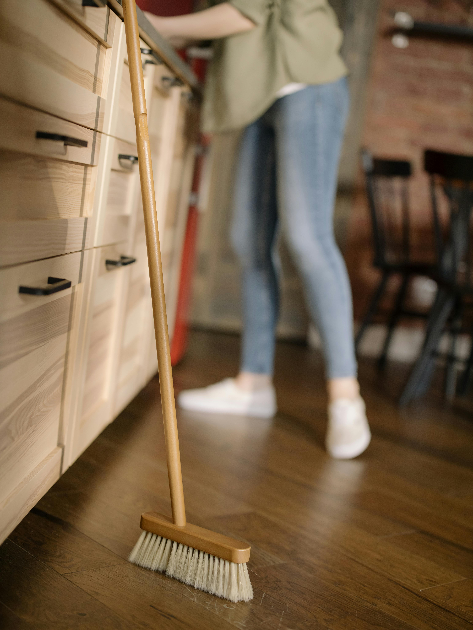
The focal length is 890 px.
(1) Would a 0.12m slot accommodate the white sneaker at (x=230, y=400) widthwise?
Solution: Yes.
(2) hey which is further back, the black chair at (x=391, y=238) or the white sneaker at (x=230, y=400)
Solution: black chair
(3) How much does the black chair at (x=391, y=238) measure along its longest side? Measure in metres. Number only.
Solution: 0.76
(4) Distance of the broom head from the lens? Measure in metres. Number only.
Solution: 1.63
